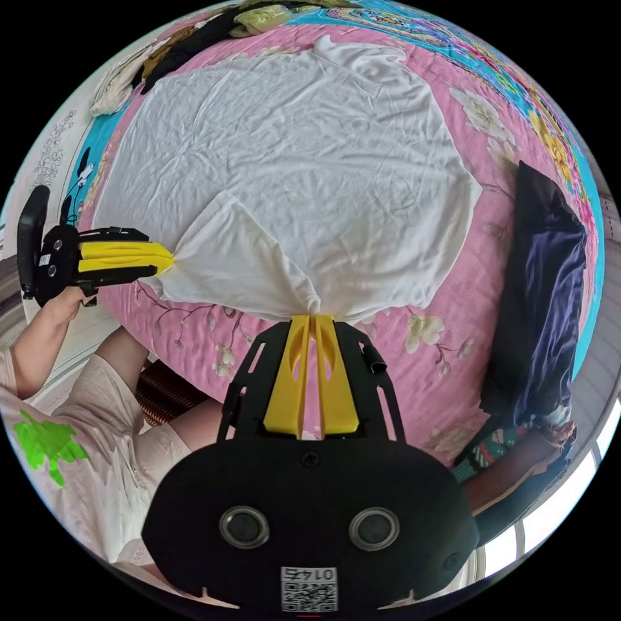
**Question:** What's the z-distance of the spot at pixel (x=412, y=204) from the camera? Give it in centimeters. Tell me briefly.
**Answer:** Roughly 17.2 cm from the viewpoint.

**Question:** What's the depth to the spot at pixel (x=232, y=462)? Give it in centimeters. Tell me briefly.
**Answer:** Approximately 4.2 cm.

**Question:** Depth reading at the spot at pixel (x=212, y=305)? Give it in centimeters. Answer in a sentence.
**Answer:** The camera is 25.4 cm from the spot at pixel (x=212, y=305).

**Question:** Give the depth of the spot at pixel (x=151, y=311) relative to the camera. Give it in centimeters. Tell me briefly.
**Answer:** 28.1 cm, roughly.

